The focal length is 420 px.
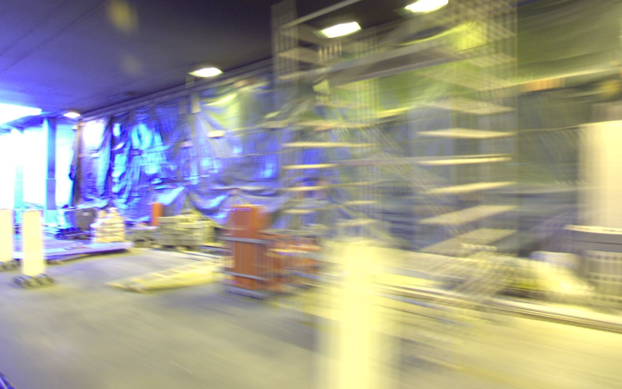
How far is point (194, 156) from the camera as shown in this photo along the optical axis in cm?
1192

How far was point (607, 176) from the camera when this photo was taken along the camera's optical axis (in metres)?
5.16

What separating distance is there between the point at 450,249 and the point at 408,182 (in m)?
1.37

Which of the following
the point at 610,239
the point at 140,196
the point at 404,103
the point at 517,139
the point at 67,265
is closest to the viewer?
the point at 610,239

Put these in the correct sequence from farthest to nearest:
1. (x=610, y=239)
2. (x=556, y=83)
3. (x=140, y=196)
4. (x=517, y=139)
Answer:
(x=140, y=196) → (x=517, y=139) → (x=556, y=83) → (x=610, y=239)

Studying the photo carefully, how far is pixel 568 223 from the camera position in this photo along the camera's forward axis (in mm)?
5461

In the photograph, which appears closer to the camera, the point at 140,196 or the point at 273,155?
the point at 273,155

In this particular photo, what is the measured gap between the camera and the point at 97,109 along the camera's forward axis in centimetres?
1568

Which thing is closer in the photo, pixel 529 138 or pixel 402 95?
pixel 529 138

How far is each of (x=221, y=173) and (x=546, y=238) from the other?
25.8ft

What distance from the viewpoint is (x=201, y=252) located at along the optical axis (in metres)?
10.3

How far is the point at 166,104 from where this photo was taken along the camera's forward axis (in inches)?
522

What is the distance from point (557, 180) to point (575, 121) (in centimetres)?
83

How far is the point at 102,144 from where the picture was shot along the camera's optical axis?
15.7 m

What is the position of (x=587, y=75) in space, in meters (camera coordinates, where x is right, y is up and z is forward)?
(3.75, 1.57, 5.38)

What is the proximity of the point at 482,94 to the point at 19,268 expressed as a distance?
30.6 ft

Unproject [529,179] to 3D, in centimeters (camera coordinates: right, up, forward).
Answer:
(323, 22, 595)

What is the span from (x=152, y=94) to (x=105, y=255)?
5341mm

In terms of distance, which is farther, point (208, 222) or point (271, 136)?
point (208, 222)

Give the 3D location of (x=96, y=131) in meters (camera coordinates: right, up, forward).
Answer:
(-8.04, 2.29, 16.04)

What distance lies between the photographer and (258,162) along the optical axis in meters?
10.1

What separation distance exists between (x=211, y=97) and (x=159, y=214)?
3885 mm

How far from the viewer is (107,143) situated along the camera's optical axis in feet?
50.9
